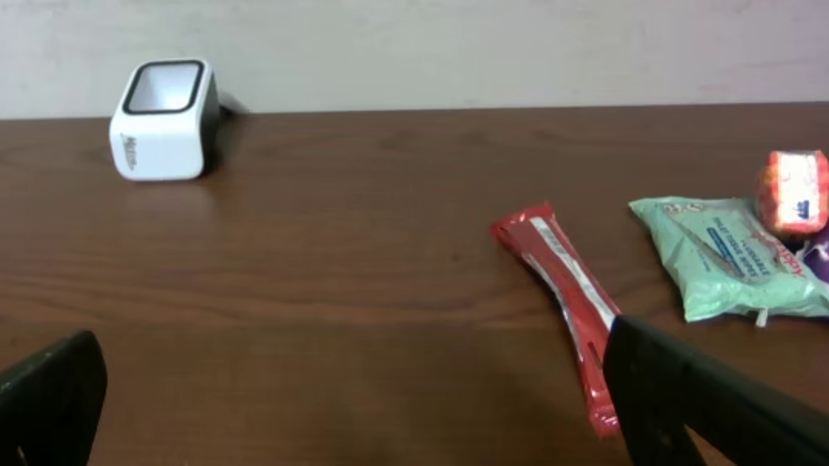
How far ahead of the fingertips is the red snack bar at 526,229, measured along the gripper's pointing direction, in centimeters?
25.9 centimeters

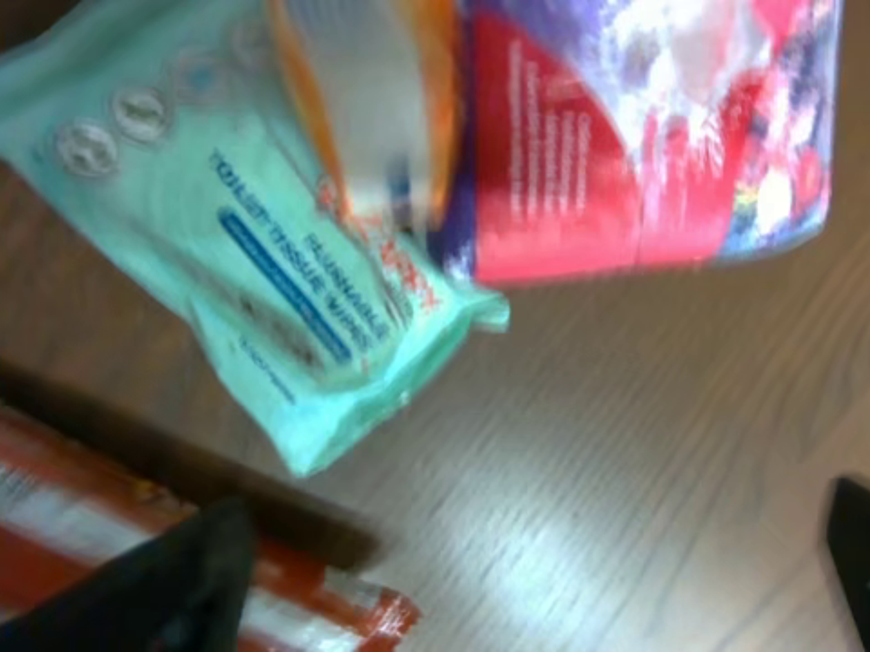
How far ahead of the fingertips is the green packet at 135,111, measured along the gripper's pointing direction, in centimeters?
7.3 centimeters

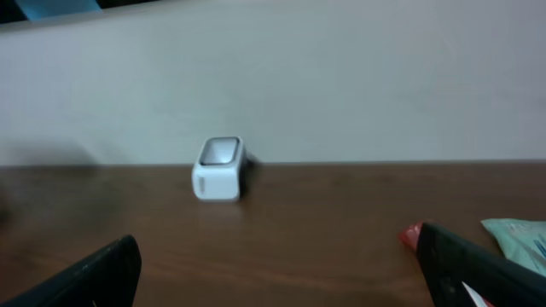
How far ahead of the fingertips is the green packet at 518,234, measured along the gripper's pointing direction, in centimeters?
21.1 centimeters

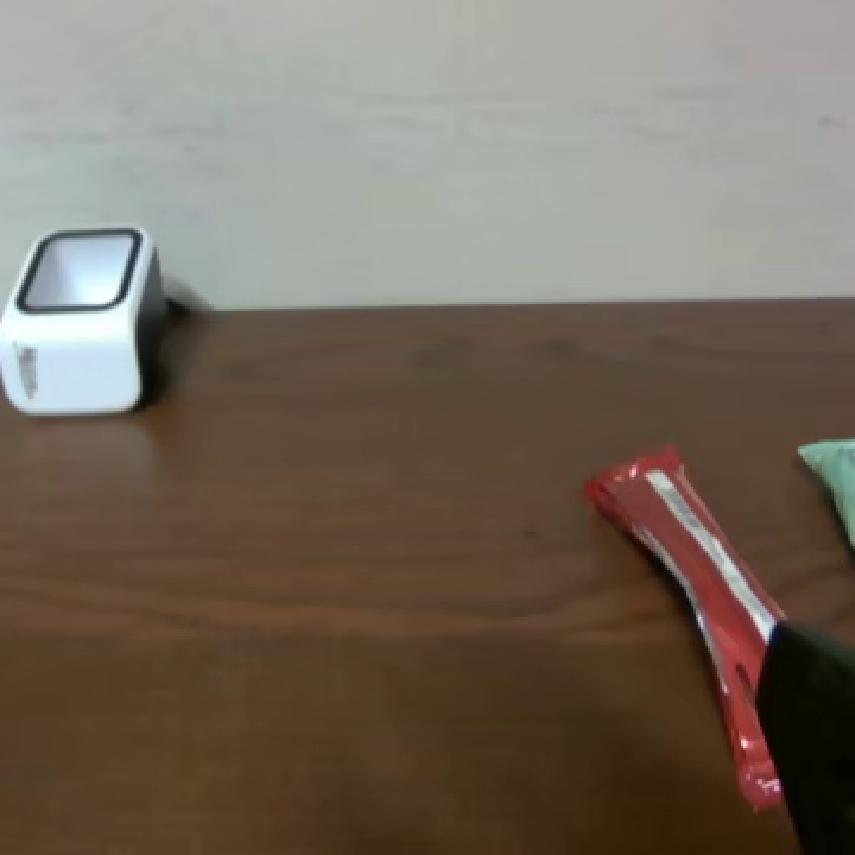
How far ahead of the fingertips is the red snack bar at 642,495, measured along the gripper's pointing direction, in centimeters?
25.4 centimeters

